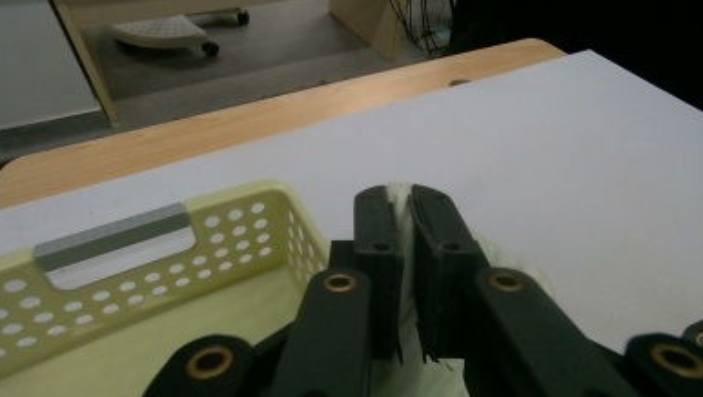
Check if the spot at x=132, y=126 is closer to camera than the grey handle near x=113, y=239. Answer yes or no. no
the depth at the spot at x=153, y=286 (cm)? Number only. 26.4
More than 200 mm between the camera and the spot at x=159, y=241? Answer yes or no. yes
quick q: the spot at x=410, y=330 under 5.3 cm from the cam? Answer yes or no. no
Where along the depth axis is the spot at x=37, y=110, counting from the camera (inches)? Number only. 46.3
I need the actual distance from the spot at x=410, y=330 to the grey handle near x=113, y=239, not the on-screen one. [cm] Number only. 20.2
